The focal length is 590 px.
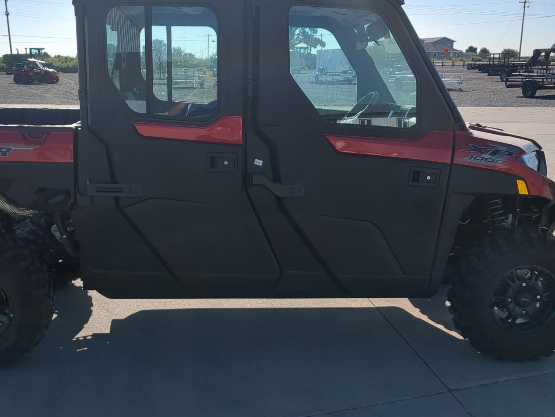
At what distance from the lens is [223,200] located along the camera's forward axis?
143 inches

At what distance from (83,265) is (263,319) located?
155 centimetres

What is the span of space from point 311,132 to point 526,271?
1708 millimetres

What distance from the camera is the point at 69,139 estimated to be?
11.6 feet

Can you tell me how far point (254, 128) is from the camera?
3545mm

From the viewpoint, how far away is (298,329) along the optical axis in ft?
14.8

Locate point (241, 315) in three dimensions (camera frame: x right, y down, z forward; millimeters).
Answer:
(-291, 855, 4730)

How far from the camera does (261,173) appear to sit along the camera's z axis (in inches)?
141

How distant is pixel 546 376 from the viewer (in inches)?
154

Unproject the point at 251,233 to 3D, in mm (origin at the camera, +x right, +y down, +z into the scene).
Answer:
(-168, 156, 3712)

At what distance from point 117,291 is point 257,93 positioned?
61.4 inches

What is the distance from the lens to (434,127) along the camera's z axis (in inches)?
145

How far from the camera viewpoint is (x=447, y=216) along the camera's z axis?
3.80 metres

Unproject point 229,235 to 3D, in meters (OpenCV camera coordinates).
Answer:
(-0.30, 0.17, 3.71)

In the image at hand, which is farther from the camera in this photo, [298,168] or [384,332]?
[384,332]

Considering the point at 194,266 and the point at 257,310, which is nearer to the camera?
the point at 194,266

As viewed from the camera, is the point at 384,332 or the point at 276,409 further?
the point at 384,332

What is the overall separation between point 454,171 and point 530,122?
1623 cm

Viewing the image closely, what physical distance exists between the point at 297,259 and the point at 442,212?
3.09 feet

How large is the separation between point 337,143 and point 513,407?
6.03ft

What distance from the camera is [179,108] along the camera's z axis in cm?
353
